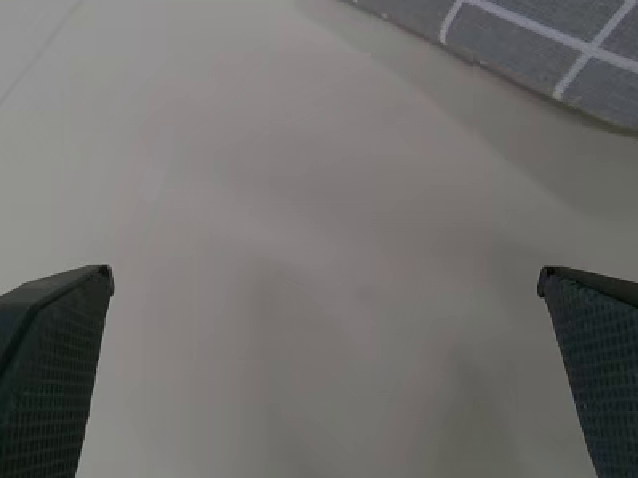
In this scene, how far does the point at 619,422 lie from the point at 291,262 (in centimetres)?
7.6

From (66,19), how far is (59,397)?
0.212 m

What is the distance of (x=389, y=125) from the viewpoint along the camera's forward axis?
0.505ft

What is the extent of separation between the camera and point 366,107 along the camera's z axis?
15.9 cm

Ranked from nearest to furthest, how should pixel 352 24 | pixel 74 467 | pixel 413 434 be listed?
pixel 74 467 → pixel 413 434 → pixel 352 24

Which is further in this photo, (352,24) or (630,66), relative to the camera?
(352,24)

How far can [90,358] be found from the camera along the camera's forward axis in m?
0.092

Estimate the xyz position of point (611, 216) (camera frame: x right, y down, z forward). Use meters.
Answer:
(0.055, -0.004, 0.123)

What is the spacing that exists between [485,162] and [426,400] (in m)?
0.055

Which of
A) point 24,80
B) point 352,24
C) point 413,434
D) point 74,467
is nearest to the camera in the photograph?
point 74,467

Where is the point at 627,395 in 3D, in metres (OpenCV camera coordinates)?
(0.038, 0.019, 0.081)

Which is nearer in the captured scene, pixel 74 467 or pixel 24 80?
pixel 74 467

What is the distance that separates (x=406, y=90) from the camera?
15.6 cm

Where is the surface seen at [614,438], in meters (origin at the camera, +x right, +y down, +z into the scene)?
(0.038, 0.026, 0.084)

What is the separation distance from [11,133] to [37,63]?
32 millimetres

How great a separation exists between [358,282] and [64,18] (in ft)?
0.612

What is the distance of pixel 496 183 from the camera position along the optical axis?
135mm

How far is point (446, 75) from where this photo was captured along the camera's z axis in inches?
6.01

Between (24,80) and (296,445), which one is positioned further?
(24,80)

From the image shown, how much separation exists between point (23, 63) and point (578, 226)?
8.78 inches

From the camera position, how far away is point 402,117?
153mm

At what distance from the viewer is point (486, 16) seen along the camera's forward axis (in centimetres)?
14.2

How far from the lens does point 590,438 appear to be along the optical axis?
9.0cm
